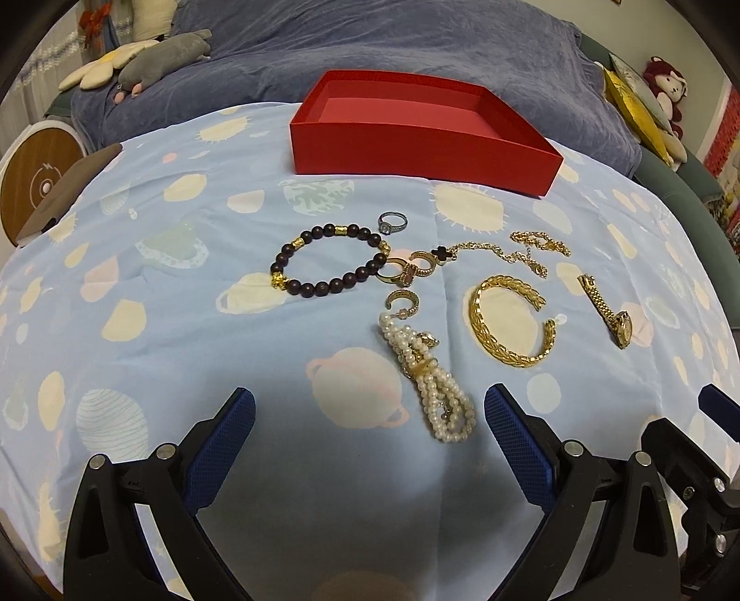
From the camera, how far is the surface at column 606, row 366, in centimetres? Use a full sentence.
The surface at column 606, row 366 appears at a camera distance of 14.4 centimetres.
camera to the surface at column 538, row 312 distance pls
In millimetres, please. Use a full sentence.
Along the camera's viewing axis, the surface at column 538, row 312 is 163 millimetres out.
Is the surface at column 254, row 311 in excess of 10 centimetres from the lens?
Yes
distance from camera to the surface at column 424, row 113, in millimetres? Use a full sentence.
The camera sees the surface at column 424, row 113 at a depth of 320 millimetres.
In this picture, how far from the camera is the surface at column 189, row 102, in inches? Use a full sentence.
From where the picture was taken, the surface at column 189, row 102 is about 22.2 inches away.
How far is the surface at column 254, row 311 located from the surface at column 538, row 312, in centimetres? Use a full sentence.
The 3D distance between the surface at column 254, row 311 and the surface at column 538, row 312 comes to 17.2 centimetres.
